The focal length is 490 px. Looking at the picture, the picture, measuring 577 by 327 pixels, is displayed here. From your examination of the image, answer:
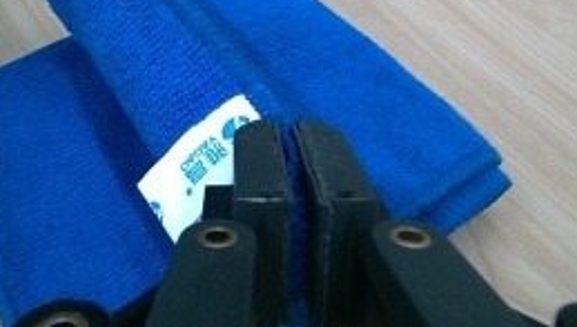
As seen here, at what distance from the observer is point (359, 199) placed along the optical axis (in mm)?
76

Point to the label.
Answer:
[201, 163]

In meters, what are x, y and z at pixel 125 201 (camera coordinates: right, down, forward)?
(-0.052, 0.012, 0.153)

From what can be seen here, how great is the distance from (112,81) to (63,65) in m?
0.073

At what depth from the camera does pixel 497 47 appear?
215 mm

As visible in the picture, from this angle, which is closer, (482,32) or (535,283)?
(535,283)

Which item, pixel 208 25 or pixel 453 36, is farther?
pixel 453 36

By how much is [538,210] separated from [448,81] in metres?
0.060

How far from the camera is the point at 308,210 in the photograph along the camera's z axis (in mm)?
82

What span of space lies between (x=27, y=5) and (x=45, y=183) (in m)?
0.113

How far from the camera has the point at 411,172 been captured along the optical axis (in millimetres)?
138

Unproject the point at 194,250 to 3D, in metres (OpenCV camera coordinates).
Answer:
(-0.012, 0.011, 0.064)

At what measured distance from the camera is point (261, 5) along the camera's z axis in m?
0.182

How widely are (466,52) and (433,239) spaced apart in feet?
0.537

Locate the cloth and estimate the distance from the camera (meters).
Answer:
[139,43], 0.110 meters

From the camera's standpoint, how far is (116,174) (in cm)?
15.7

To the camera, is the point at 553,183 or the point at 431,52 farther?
the point at 431,52

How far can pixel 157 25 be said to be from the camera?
109 mm

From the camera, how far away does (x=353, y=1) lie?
0.226 metres
